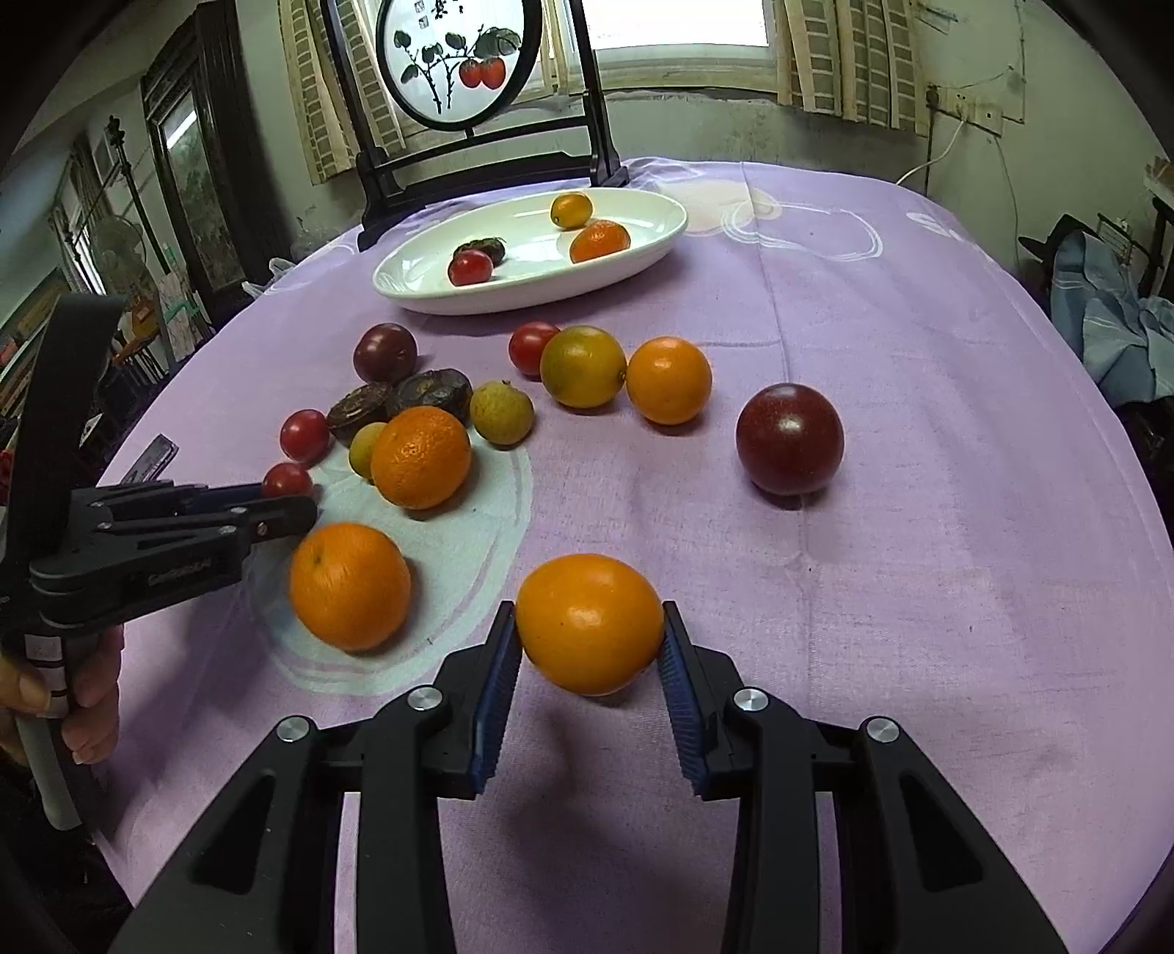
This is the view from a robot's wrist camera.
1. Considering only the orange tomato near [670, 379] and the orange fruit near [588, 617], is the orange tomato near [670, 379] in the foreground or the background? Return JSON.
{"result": "the background"}
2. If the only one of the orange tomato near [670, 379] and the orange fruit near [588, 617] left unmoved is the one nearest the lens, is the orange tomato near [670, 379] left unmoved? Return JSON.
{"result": "no"}
